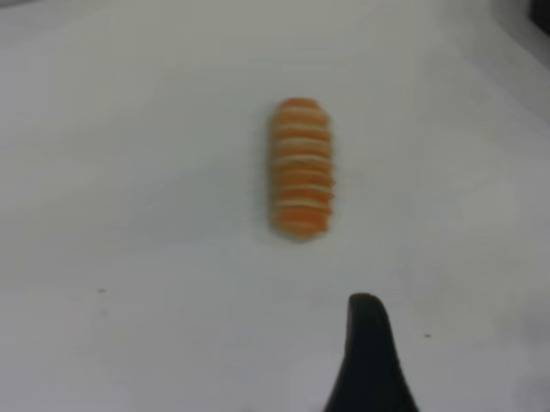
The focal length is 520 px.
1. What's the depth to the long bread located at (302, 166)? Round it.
50 cm
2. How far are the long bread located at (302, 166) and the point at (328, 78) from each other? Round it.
13 cm
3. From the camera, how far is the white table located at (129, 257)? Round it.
50 cm
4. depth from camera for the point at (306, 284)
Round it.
49 cm
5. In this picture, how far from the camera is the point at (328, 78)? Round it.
58 cm
